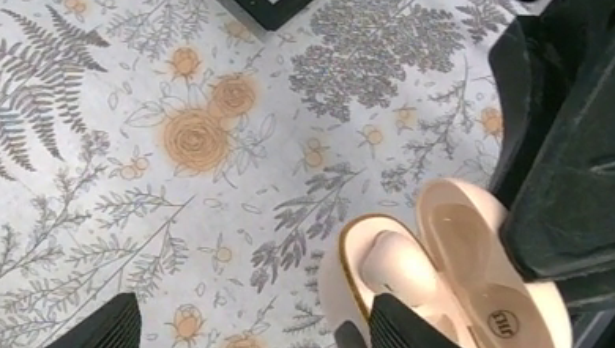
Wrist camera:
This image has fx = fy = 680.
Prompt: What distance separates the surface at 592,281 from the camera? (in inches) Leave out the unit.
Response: 7.3

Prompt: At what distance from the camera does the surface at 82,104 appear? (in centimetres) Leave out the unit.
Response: 42.1

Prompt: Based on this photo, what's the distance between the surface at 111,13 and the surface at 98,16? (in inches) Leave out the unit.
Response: 0.3

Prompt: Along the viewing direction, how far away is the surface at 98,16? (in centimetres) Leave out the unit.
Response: 44.6

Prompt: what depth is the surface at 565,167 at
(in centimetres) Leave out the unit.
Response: 16.1

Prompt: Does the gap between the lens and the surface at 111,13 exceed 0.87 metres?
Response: No

